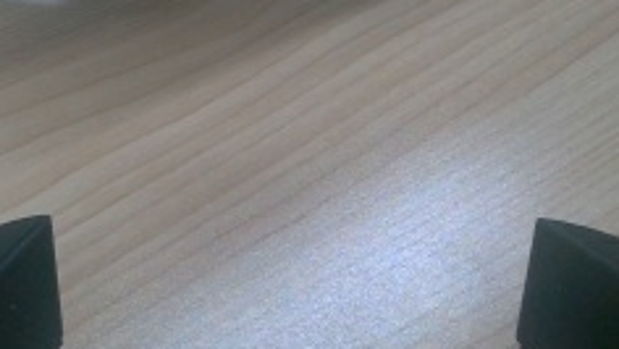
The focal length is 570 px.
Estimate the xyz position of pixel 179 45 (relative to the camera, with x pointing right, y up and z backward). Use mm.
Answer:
(-37, 36, -160)

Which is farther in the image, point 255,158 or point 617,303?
point 255,158

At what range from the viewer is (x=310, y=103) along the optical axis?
14.8 centimetres

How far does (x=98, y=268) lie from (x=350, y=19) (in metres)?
0.10

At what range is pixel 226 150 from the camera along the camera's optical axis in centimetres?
13.8

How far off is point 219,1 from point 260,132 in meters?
0.05

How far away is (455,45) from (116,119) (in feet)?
0.30

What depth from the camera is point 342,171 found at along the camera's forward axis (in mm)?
135

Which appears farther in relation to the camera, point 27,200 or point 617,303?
point 27,200

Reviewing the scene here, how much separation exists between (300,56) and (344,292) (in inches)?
2.81

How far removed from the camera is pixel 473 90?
15.3cm

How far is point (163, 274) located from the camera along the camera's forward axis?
11.7 centimetres

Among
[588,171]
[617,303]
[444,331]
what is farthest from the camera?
[588,171]

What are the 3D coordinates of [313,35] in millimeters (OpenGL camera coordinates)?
(1, 39, -164)

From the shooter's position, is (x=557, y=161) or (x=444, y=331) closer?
(x=444, y=331)

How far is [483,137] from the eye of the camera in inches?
5.65

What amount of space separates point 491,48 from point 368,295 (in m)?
0.08

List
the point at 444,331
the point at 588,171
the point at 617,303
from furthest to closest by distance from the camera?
1. the point at 588,171
2. the point at 444,331
3. the point at 617,303

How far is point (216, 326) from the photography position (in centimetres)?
11.0

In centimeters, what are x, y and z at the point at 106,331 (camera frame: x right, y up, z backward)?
(-4.1, -3.1, -10.8)

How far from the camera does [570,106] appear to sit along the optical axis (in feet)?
0.49

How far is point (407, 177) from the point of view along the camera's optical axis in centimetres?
13.5

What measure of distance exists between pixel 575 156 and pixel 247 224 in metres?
0.08
